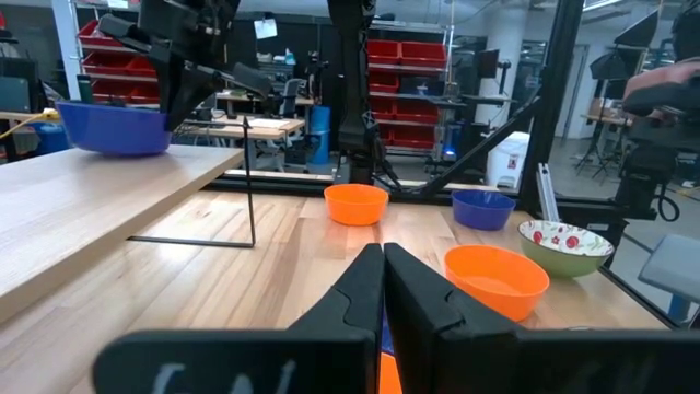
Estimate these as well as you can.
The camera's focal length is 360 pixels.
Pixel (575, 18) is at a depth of 64.4 centimetres.
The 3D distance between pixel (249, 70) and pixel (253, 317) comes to 27.0 centimetres.
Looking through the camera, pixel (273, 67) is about 360.4 centimetres away.
